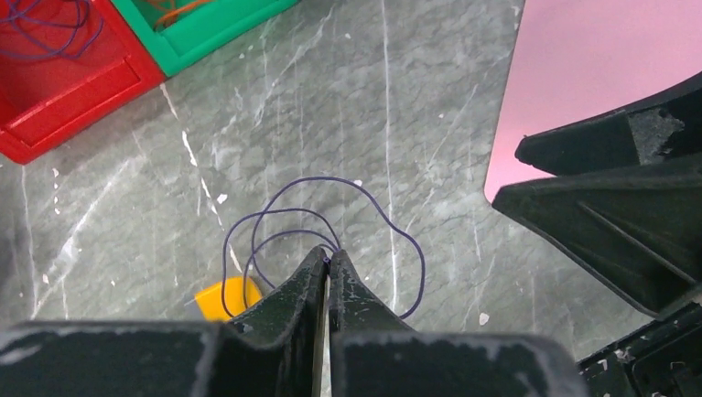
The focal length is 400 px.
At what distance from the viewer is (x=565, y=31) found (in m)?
0.38

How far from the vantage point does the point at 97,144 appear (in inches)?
12.27

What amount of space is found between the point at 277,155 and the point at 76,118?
14.7 centimetres

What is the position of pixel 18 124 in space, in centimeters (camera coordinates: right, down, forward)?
(-22.5, -5.0, 26.3)

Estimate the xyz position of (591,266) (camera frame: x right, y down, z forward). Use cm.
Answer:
(10.4, 3.0, 17.0)

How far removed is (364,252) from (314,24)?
8.01 inches

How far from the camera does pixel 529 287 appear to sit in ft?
1.15

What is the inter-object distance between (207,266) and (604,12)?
44.0 centimetres

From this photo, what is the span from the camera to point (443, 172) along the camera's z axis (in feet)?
1.15

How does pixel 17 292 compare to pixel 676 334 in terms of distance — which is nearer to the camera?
pixel 17 292

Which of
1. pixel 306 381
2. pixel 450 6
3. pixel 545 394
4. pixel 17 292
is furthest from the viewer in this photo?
pixel 450 6

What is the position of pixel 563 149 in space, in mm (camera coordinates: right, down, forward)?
(112, -26, 209)

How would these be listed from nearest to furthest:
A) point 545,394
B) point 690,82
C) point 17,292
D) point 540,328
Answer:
point 545,394 < point 690,82 < point 17,292 < point 540,328

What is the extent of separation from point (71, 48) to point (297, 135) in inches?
7.58

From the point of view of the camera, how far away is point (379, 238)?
33.5cm

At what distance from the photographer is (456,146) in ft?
1.16

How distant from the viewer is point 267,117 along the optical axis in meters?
0.33

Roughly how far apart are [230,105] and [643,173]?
0.29 m

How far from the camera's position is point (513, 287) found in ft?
1.14

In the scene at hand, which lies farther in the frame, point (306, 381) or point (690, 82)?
point (690, 82)

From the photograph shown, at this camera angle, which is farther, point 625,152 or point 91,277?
point 91,277

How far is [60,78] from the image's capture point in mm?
311

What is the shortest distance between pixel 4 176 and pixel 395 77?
0.33m
